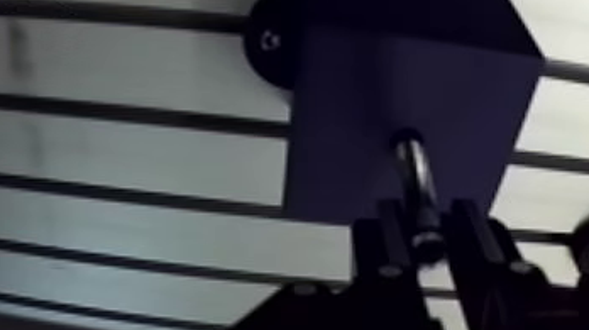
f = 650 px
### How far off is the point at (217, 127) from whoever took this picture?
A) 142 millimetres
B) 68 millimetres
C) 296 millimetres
C

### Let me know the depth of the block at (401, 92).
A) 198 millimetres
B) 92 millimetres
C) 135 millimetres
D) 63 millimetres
A

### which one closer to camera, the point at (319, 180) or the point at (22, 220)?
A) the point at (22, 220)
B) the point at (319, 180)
B

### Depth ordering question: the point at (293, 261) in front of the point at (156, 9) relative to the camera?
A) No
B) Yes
A

